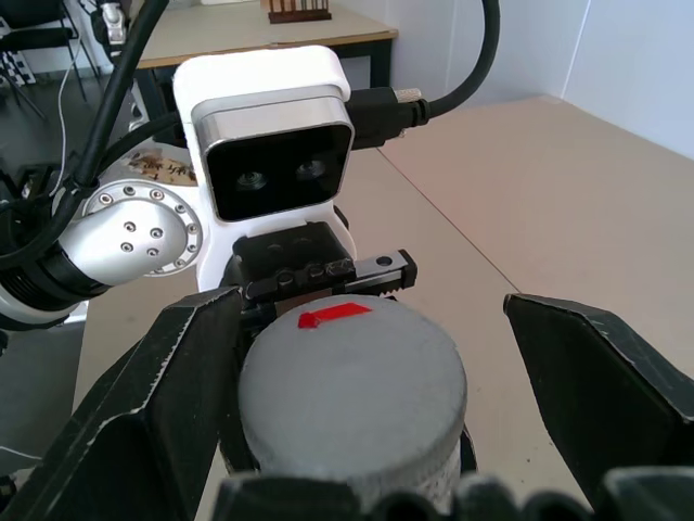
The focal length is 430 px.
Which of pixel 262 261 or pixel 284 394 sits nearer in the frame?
pixel 284 394

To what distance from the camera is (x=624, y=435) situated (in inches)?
2.60

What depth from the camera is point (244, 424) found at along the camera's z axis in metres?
0.08

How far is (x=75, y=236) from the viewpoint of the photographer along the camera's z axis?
0.19 metres

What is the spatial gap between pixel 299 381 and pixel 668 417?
0.192 feet

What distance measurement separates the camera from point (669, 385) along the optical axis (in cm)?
6.1

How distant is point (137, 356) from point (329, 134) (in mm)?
70

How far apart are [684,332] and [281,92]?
39.2cm

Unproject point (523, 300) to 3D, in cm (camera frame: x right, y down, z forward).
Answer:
(4.1, 0.9, 9.5)

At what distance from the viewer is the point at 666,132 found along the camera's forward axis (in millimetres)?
603

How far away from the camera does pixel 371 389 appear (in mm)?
80

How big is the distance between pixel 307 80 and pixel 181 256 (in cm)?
12.4

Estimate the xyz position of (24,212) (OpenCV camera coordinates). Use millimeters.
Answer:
(-149, -23, 199)

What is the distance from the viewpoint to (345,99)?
116 millimetres

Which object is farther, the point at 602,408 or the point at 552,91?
the point at 552,91

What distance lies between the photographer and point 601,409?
0.230 feet

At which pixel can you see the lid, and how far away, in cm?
[351, 375], 8.3 cm
